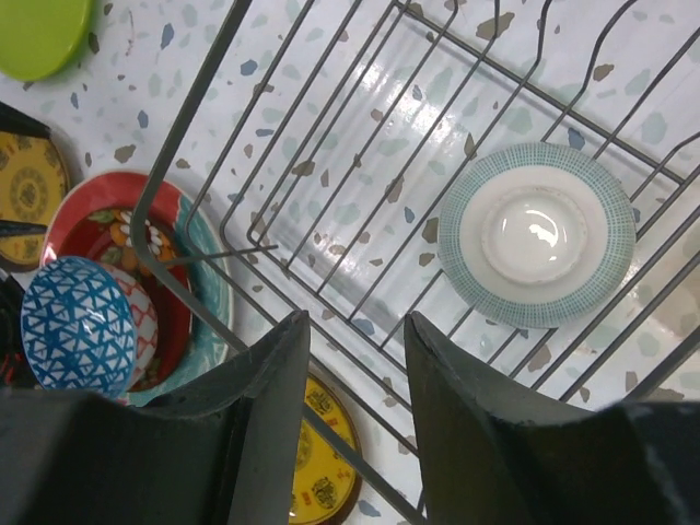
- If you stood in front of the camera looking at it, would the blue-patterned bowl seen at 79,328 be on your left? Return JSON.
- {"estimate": "no"}
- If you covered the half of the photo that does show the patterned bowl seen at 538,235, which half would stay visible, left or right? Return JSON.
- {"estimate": "left"}
